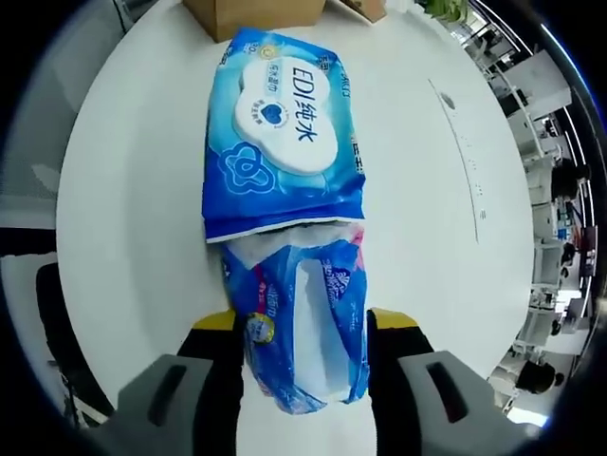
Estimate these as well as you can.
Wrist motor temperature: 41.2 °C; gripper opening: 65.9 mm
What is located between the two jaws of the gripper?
A blue and white plastic packet
The surface at 459,159 vs the blue soft wipes pack at 285,142: is the first one nearer the camera?
no
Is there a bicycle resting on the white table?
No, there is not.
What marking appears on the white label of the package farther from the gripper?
The label bears the letters "EDI" followed by Chinese characters.
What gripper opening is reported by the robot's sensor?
65.9 mm
